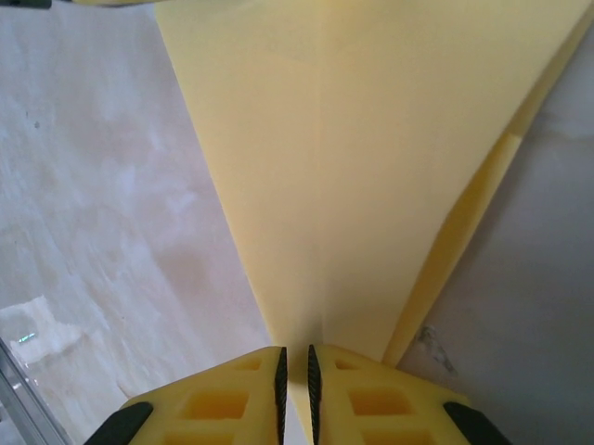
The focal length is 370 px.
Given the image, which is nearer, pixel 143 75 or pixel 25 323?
pixel 143 75

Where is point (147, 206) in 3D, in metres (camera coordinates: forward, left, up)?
(0.124, 0.051, 0.007)

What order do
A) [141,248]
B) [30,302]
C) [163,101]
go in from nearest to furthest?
[163,101]
[141,248]
[30,302]

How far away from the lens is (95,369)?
175 millimetres

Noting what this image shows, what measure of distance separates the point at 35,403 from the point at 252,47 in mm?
276

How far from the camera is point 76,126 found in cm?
14.0

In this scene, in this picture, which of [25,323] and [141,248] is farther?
[25,323]

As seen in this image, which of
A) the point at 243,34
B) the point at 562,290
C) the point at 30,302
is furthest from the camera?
the point at 30,302

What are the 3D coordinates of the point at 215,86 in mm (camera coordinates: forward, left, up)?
(96, 21, 37)

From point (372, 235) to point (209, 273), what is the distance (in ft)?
0.185

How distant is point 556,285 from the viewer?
0.061 m

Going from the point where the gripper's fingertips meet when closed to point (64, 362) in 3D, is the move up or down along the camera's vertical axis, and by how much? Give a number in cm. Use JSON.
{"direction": "down", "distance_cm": 3.8}

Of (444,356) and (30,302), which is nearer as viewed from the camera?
(444,356)

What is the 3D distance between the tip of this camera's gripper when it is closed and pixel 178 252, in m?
0.054

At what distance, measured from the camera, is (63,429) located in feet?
0.716

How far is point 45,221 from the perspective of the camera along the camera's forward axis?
17.4cm

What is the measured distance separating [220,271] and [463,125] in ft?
0.248

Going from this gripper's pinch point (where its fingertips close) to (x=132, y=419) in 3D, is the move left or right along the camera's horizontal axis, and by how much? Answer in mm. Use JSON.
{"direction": "left", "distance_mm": 28}

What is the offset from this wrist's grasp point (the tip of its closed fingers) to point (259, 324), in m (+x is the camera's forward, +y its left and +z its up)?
(0.011, 0.011, 0.007)

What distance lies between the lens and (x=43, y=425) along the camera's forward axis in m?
0.241

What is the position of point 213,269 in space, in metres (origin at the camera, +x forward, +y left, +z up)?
(0.111, 0.025, -0.013)

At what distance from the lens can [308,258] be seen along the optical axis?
88 mm

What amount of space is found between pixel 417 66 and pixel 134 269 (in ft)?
0.387

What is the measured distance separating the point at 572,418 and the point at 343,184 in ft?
0.196

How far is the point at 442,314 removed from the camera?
73 mm

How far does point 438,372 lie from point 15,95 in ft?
0.669

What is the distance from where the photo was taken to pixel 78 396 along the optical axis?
19.4cm
